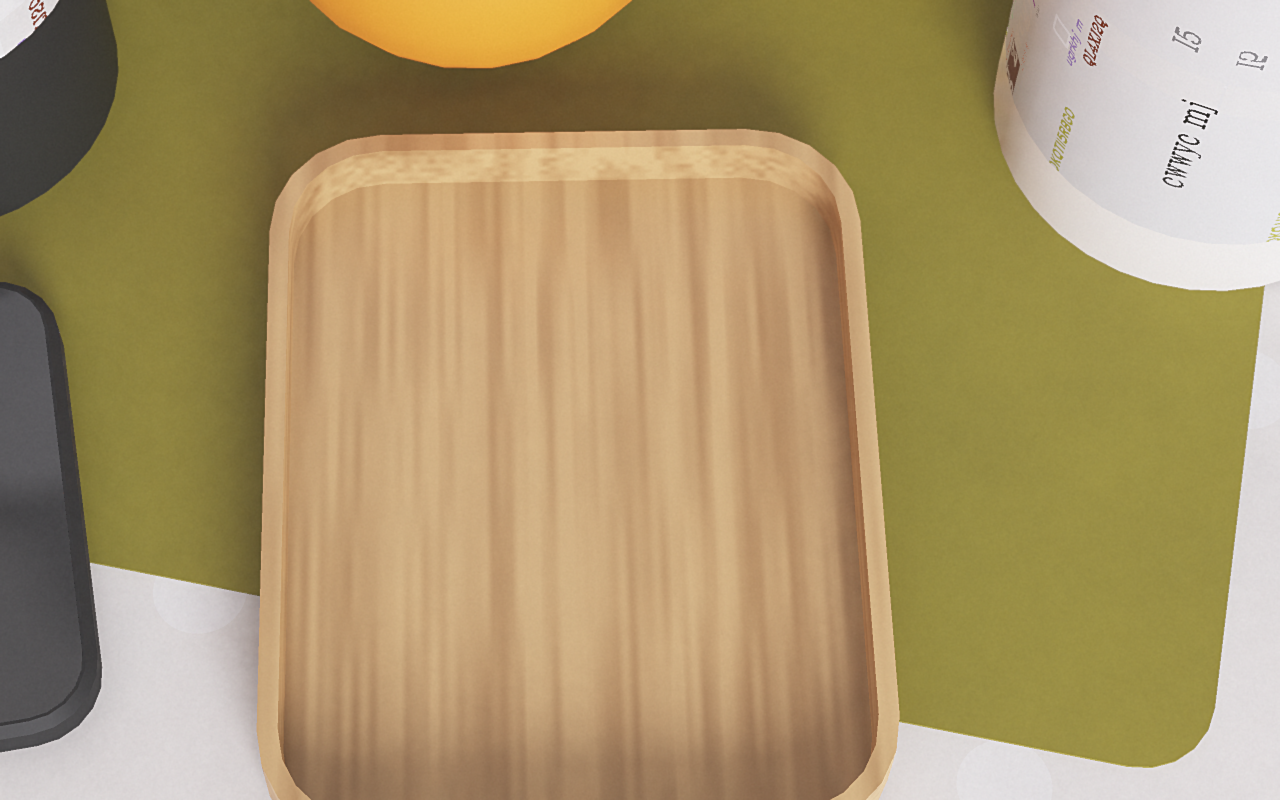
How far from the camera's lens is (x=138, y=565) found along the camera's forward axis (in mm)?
440

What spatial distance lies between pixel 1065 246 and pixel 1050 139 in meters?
0.022

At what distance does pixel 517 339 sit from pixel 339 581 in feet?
0.161

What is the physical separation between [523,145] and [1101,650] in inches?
4.74

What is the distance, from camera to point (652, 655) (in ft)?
1.419

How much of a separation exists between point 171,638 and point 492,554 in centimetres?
5.0

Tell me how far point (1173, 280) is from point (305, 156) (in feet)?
0.467

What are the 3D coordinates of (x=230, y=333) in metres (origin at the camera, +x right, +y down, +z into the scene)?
(-0.065, -0.011, 0.459)

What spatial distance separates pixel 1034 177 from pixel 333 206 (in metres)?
0.113

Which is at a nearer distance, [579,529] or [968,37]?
[579,529]

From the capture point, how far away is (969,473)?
45.1 centimetres

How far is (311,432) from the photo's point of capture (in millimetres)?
448

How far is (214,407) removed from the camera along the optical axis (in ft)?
1.485

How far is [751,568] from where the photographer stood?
439 millimetres

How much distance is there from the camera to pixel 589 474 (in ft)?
1.463

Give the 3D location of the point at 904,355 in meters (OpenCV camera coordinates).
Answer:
(0.042, -0.007, 0.460)

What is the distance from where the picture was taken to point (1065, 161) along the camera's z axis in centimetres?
45.4

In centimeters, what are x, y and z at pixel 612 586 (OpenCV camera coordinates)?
(-0.4, 2.8, 43.7)

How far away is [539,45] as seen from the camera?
45.6cm

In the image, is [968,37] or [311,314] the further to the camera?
[968,37]

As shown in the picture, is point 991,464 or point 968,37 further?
point 968,37
